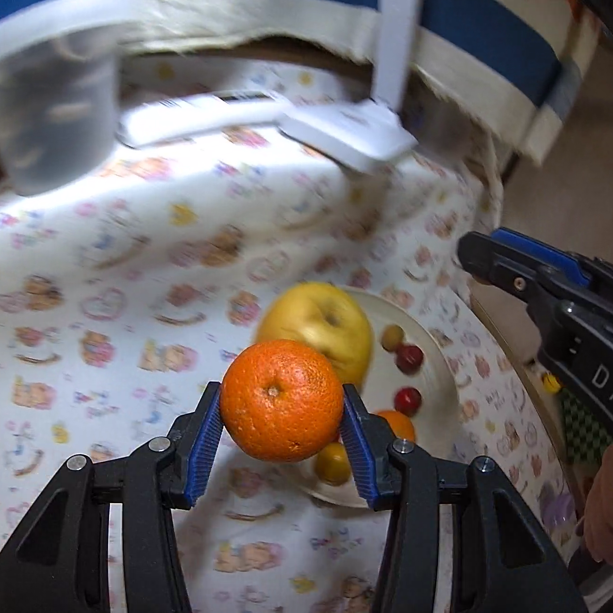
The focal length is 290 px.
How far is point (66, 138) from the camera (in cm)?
9.8
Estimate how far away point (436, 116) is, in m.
0.212
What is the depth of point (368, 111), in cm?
21.2
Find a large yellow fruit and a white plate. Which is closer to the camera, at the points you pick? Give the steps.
Large yellow fruit: at (320, 323), depth ≈ 17.3 cm
White plate: at (445, 373), depth ≈ 24.1 cm
Compare the depths: 17.3 < 24.1
Closer: large yellow fruit
